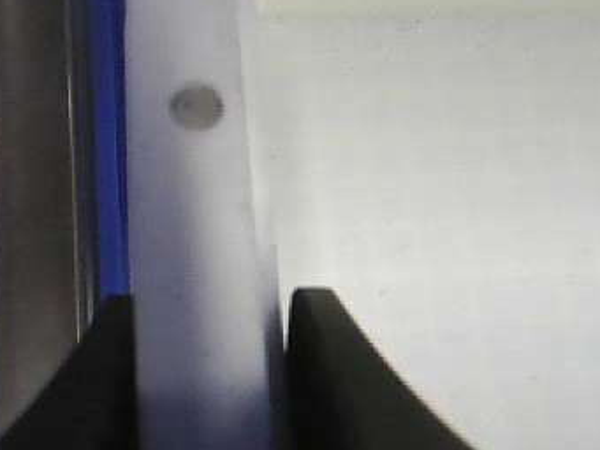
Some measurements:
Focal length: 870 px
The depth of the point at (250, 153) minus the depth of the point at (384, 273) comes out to -0.23 m.
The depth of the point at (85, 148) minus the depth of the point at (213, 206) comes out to 0.24 m.
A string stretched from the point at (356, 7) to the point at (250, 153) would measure 0.23 m.
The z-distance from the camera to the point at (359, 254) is 0.33 m.
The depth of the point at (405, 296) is 0.33 m.
